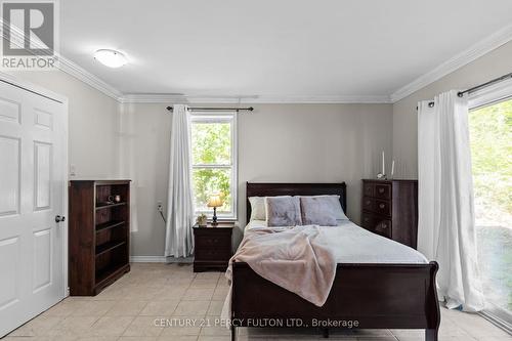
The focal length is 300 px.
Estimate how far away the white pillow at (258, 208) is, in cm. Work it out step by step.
Opposite edges: (257, 196), (257, 220)
Actual size: about 35.2 cm
Apparent size = 220 - 196 = 24 px
Depth = focal length * actual size / apparent size = 300 * 35.2 / 24 = 440.0 cm
